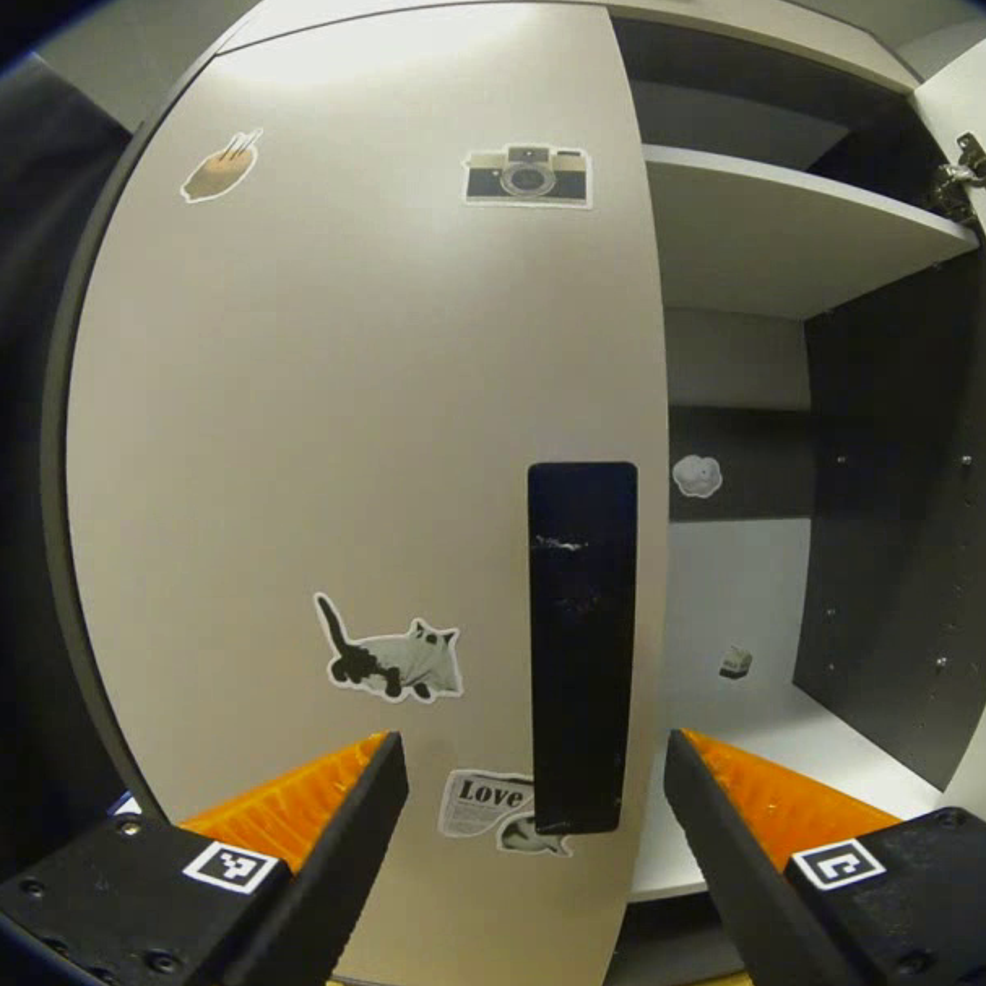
Looking at the picture, what's the actual width of the dark vertical handle located at [582, 493]? (in cm)
=> 2.8 cm
The dark vertical handle located at [582, 493] is how far from the camera? (in cm)
=> 13.2 cm
